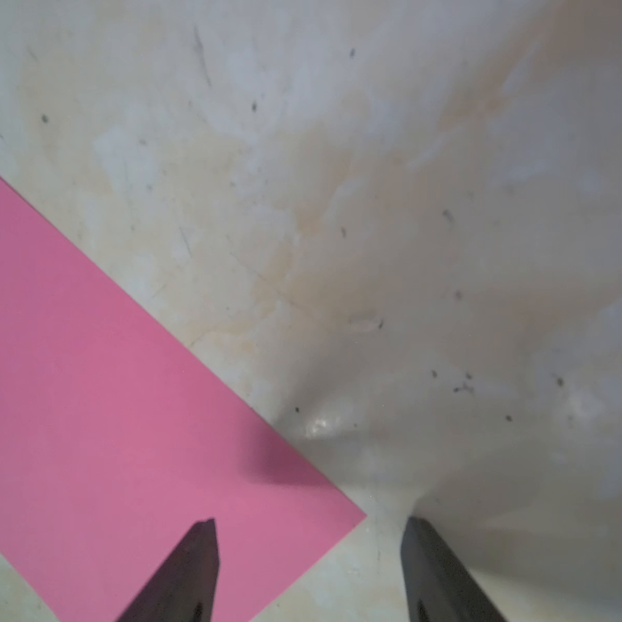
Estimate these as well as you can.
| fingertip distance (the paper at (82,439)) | 99 millimetres. |
